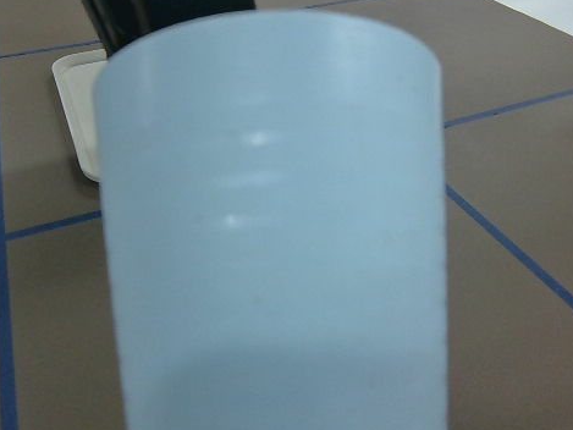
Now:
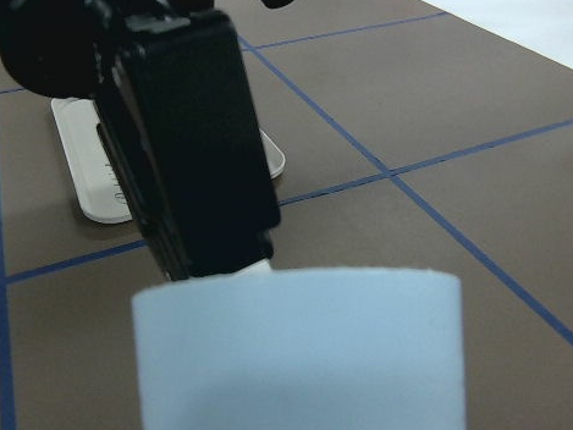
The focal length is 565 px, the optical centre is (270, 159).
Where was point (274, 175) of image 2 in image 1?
hidden
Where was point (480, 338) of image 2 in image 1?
[479, 299]
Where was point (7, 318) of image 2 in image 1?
[7, 273]
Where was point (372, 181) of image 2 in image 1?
hidden
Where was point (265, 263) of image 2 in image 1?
moved
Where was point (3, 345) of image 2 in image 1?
[2, 299]
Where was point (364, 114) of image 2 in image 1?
hidden
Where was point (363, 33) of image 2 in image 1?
[368, 2]
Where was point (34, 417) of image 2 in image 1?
[32, 367]
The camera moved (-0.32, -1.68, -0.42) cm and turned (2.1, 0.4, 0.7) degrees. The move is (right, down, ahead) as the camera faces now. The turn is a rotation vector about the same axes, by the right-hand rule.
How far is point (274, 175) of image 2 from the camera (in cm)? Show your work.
In image 1: hidden, so can't triangulate
Depth ≈ 60.8 cm
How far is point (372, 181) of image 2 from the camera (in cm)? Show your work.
In image 1: hidden, so can't triangulate
Depth ≈ 61.1 cm
